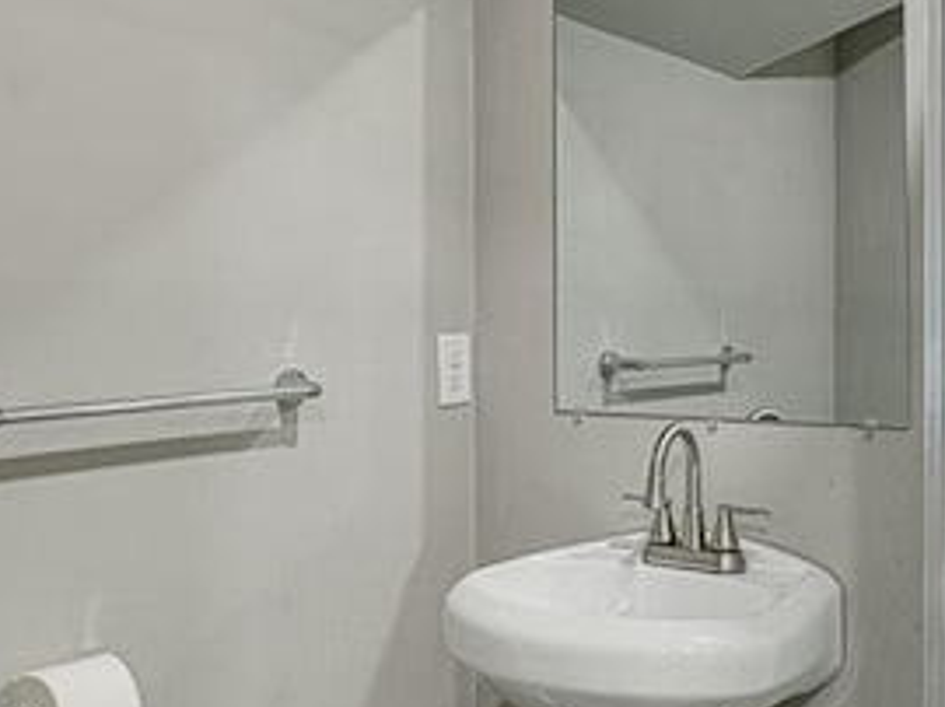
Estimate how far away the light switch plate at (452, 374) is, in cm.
224.6
